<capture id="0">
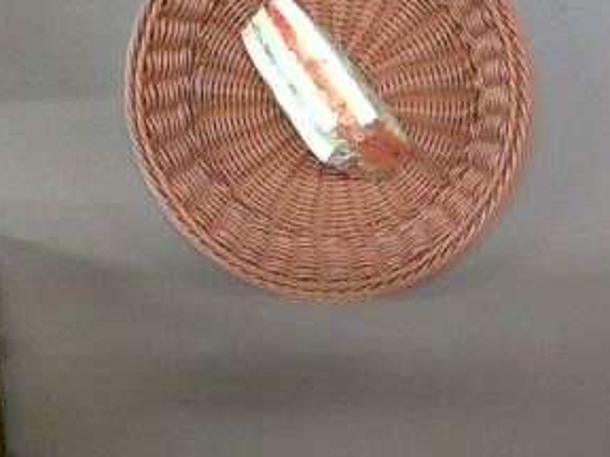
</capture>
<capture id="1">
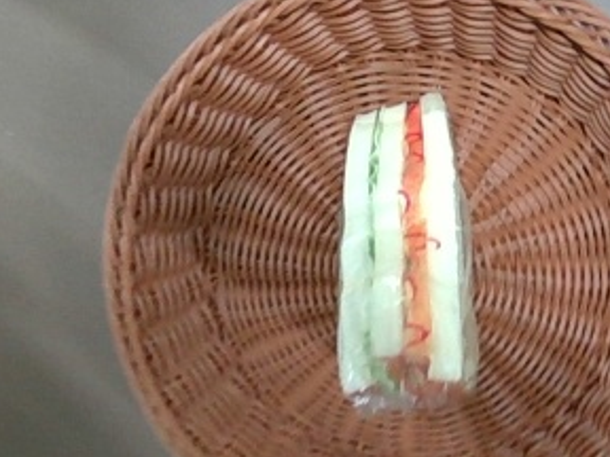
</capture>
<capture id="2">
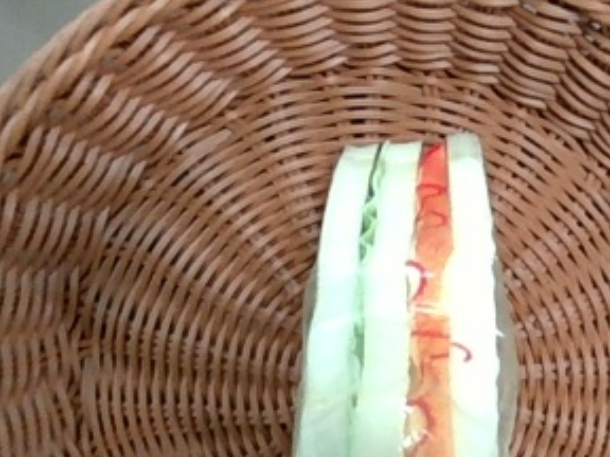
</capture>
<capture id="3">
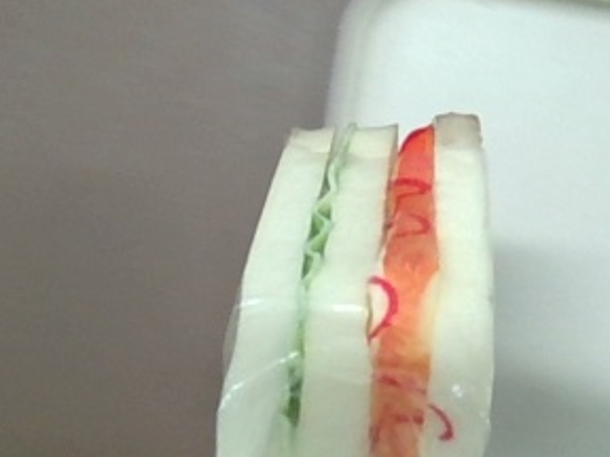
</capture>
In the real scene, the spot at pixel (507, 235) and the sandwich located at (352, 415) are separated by 21 cm, point to point.
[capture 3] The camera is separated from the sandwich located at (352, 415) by 13 cm.
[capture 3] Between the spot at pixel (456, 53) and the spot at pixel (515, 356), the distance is 13 cm.
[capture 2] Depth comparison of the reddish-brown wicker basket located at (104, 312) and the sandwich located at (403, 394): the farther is the reddish-brown wicker basket.
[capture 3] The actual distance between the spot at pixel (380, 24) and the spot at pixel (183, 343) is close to 16 cm.
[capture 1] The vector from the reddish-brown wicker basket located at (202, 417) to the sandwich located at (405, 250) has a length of 15 cm.
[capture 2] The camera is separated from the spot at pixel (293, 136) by 29 cm.
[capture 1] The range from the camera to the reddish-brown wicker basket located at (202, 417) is 42 cm.
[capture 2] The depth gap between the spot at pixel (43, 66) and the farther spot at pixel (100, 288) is 4 cm.
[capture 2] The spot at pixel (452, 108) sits 29 cm from the camera.
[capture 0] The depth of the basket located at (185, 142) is 65 cm.
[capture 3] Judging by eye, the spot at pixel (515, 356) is 33 cm from the camera.
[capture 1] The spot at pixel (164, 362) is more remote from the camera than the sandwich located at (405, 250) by 8 cm.
